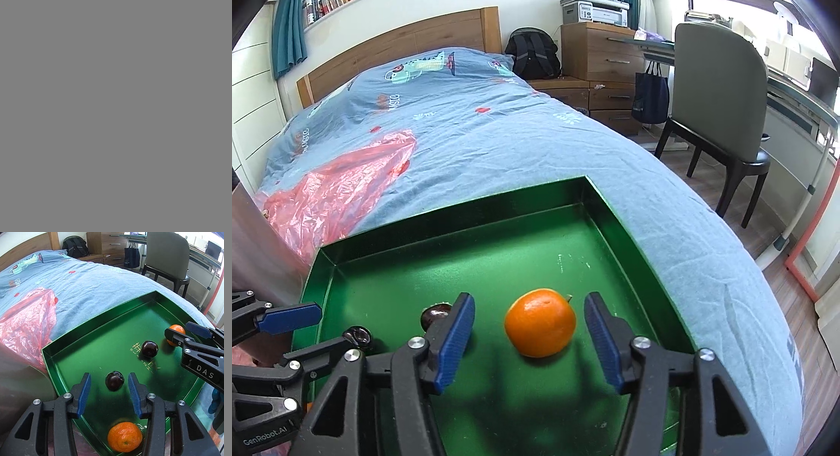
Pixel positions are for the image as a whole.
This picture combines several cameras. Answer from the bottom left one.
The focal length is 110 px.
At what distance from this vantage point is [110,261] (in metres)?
1.224

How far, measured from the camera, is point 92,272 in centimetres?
41.4

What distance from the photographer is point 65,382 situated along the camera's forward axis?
15.6cm

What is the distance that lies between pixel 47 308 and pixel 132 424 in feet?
1.066

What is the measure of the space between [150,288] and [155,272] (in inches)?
28.19

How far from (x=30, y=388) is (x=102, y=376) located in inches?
4.29

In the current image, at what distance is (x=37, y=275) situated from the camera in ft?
1.725

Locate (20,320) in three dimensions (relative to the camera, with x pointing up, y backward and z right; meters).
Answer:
(0.075, -0.229, -0.278)

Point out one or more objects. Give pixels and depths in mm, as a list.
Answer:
- dark plum [114,382]: 134 mm
- green tray [91,328]: 200 mm
- red plastic bag [22,328]: 206 mm

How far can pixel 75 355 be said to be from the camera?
0.181 metres

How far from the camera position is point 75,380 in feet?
0.521

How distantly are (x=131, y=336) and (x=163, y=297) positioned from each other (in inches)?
5.68

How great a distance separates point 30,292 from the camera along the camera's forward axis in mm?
338

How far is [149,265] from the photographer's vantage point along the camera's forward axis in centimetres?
76.8

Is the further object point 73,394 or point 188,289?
point 188,289

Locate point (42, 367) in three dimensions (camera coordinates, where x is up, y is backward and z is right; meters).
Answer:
(-0.041, -0.154, -0.122)

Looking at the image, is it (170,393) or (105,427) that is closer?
(105,427)

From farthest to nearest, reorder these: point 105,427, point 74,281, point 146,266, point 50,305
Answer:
1. point 146,266
2. point 74,281
3. point 50,305
4. point 105,427
